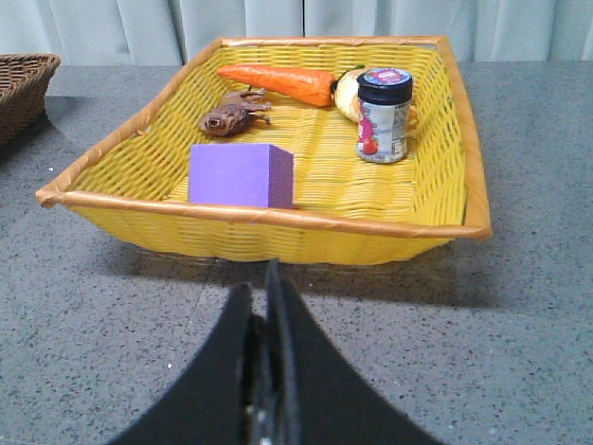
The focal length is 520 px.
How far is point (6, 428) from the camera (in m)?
0.290
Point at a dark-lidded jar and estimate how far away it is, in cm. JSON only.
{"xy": [384, 114], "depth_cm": 46.3}
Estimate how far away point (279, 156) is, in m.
0.363
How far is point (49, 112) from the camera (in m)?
0.689
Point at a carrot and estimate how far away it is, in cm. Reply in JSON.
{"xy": [279, 85], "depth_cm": 60.4}
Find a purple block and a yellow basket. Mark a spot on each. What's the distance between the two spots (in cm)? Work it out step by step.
Purple block: pixel (238, 175), depth ≈ 34.7 cm
Yellow basket: pixel (279, 224), depth ≈ 31.7 cm
Offset in the image plane ≈ 3.9 cm
Depth offset = 34.7 − 31.7 = 3.0 cm
Total distance = √(offset in the image plane² + depth offset²) = √(3.9² + 3.0²) = 4.9 cm
